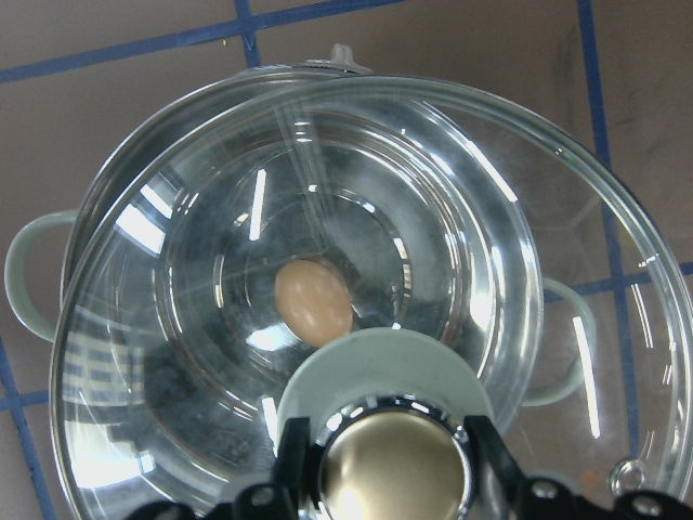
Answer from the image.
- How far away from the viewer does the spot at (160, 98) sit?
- around 14.2 in
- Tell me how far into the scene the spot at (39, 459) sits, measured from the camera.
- around 15.6 in
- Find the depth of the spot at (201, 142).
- around 7.7 in
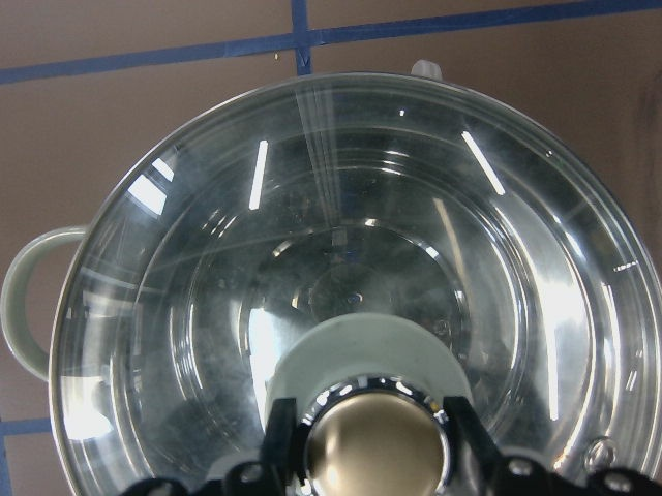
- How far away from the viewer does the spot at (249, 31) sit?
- around 12.2 in
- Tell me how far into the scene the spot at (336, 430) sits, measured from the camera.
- around 5.3 in
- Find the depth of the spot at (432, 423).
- around 5.3 in
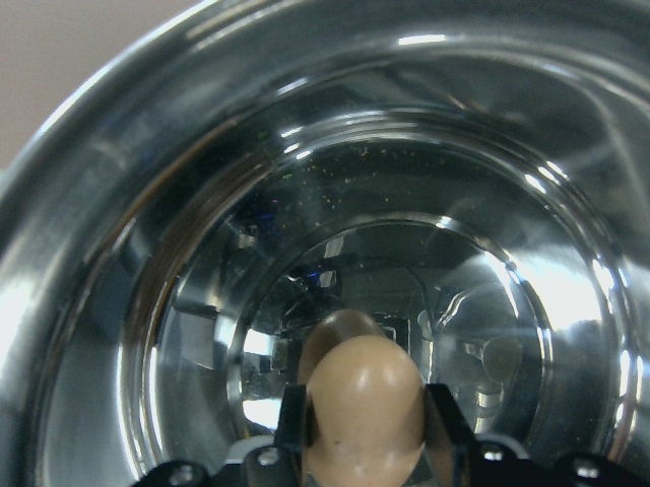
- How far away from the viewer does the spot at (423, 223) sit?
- around 7.9 in
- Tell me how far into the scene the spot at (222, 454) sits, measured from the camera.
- around 7.5 in
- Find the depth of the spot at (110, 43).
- around 8.4 in
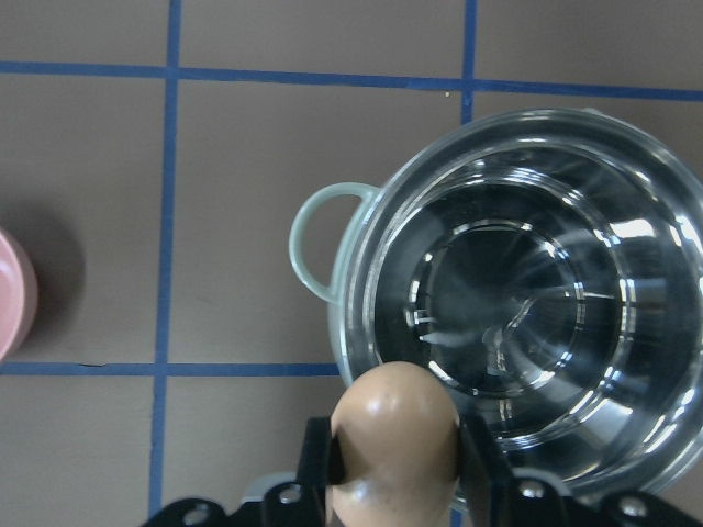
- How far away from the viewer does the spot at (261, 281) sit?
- around 16.0 in
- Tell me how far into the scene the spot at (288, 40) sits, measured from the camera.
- around 16.3 in
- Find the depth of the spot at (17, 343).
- around 13.7 in
